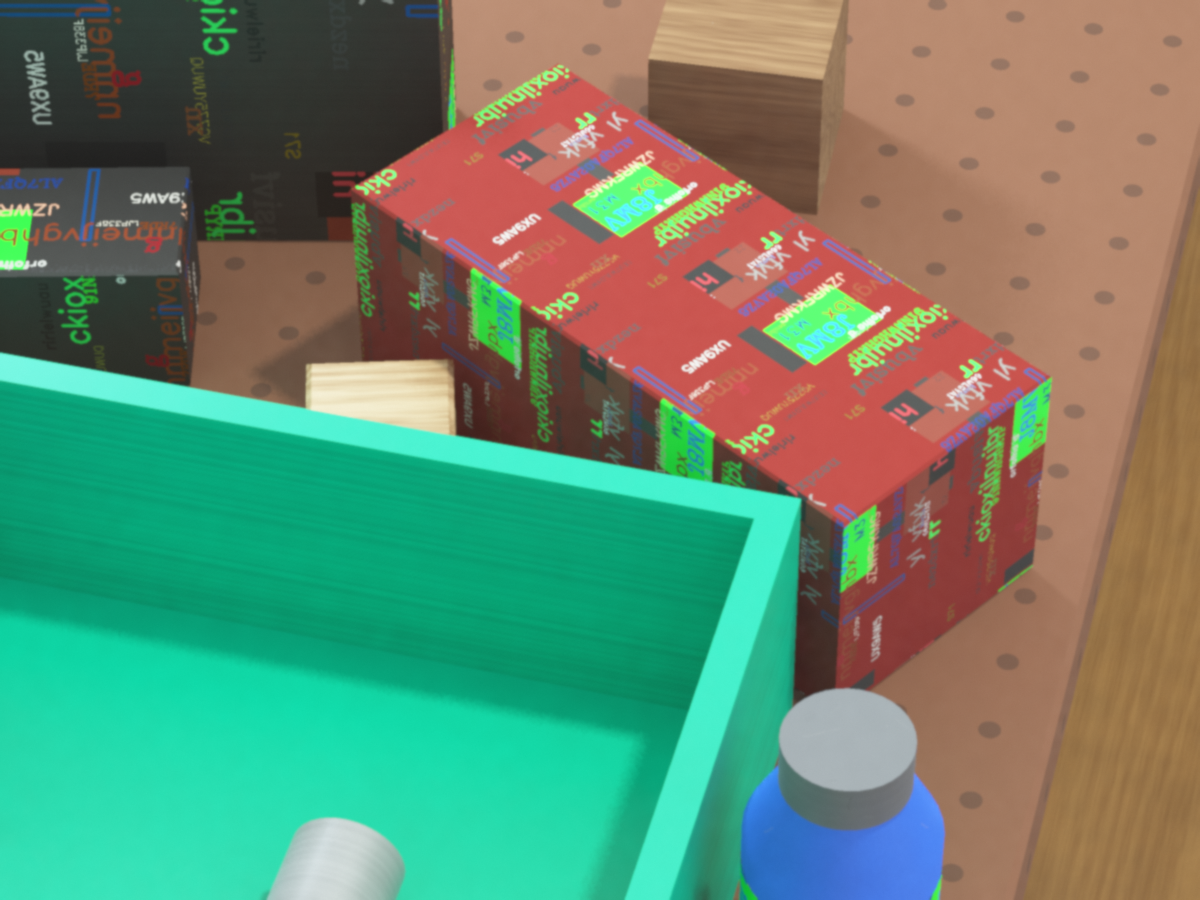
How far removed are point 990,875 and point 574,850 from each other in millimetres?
101

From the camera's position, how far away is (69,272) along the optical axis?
105.3 centimetres

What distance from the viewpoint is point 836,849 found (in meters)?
0.857

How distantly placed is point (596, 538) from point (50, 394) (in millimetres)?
141

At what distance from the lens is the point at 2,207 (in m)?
1.072

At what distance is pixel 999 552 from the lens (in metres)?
1.011

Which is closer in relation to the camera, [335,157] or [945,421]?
[945,421]

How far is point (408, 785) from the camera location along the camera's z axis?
38.28 inches

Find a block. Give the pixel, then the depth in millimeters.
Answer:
(754, 89), 1106 millimeters

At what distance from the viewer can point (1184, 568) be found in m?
1.875

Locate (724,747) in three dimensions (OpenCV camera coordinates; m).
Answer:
(0.028, 0.068, 0.892)

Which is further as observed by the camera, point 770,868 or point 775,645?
point 775,645

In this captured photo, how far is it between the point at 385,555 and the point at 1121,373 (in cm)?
22.8

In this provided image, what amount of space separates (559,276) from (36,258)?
149 millimetres

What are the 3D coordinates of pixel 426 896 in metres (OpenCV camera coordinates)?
(-0.042, 0.108, 0.947)

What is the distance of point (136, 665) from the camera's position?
3.288ft

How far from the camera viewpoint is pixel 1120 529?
1895 millimetres

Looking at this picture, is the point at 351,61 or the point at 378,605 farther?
the point at 351,61
